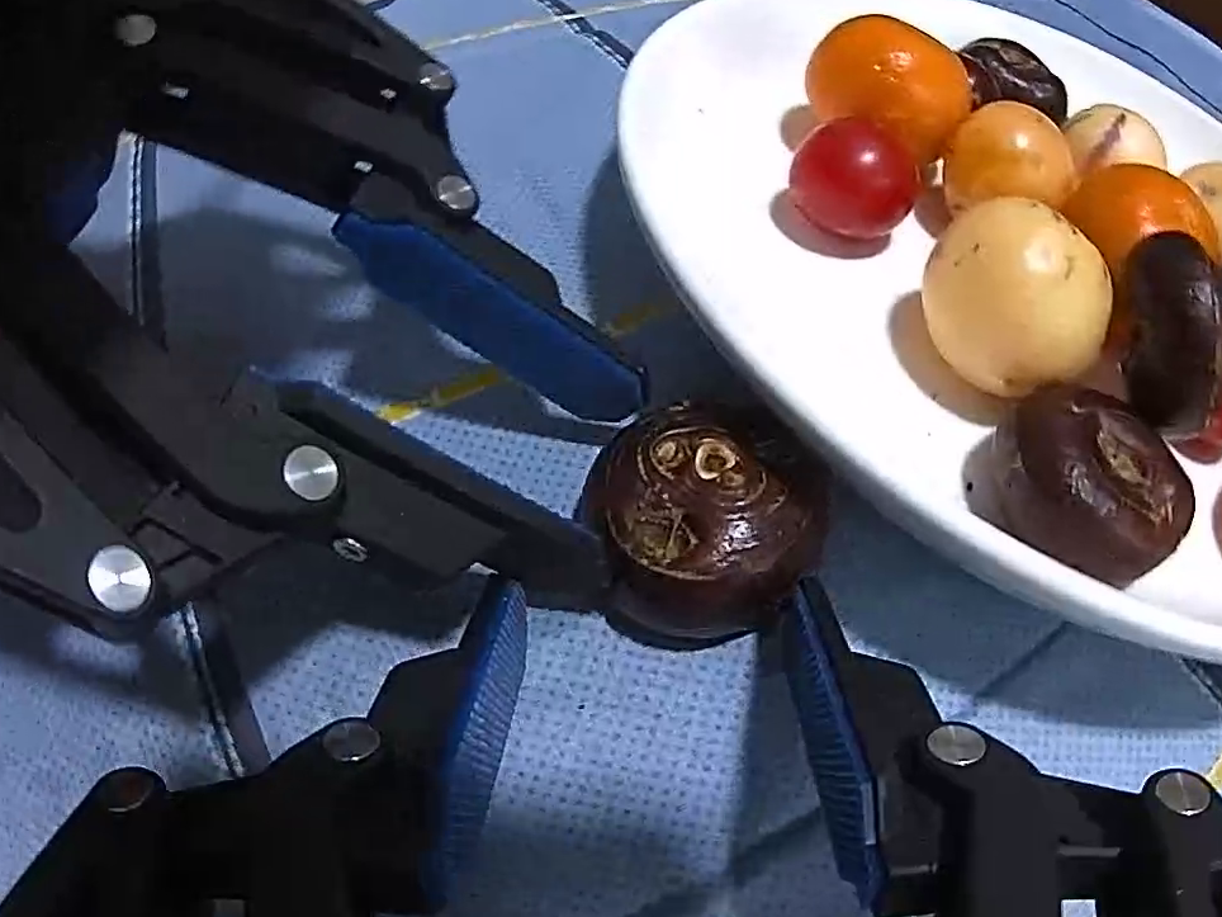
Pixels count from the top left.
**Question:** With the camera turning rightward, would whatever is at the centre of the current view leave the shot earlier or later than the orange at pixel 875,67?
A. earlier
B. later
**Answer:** A

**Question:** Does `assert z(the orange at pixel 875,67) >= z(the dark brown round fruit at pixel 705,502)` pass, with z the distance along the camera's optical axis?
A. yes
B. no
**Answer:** A

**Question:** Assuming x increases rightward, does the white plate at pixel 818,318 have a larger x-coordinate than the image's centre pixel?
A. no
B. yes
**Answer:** B

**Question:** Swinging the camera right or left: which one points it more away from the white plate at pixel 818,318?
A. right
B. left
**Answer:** B

